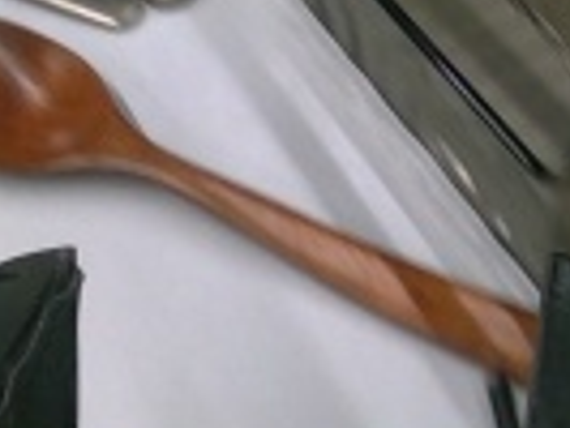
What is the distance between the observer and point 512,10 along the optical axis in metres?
0.17

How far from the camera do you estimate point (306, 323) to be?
202mm

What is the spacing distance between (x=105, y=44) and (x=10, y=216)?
0.06m

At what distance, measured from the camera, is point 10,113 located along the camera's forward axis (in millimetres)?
222

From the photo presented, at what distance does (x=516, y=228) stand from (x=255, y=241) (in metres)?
0.06

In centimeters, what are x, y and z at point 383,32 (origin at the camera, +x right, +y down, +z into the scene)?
(2.3, -4.3, 22.3)

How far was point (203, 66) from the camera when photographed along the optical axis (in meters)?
0.25

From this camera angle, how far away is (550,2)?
6.26 inches

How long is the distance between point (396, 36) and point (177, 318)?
0.267ft

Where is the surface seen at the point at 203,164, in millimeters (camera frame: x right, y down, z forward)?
(-20, -12, 228)

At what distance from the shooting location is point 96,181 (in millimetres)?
227

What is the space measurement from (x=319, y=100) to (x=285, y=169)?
23mm

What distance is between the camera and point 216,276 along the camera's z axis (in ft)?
0.69

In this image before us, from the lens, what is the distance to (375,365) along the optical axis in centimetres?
19.5

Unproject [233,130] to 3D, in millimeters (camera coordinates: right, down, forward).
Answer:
(-13, -21, 235)

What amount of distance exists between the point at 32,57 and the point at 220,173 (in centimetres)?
5.6

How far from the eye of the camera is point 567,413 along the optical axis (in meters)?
0.10
